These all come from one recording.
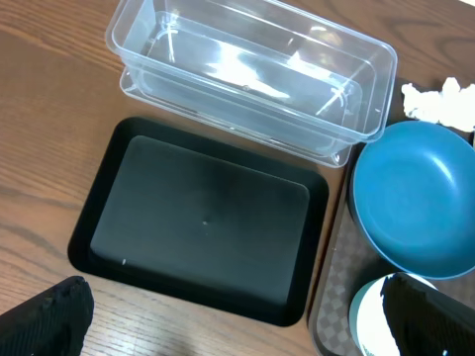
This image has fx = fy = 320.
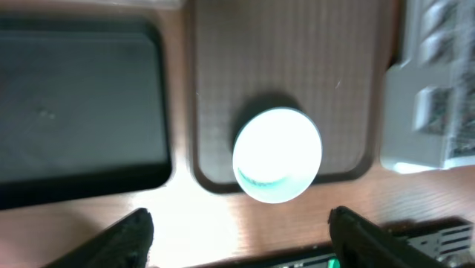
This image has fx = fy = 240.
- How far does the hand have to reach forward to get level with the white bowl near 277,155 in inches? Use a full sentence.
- The axial distance from the jaws to the white bowl near 277,155 is 8.8 inches.
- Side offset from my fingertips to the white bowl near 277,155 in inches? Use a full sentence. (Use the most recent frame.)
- Compared with the fingertips, the white bowl near 277,155 sits off to the side by 2.1 inches right.
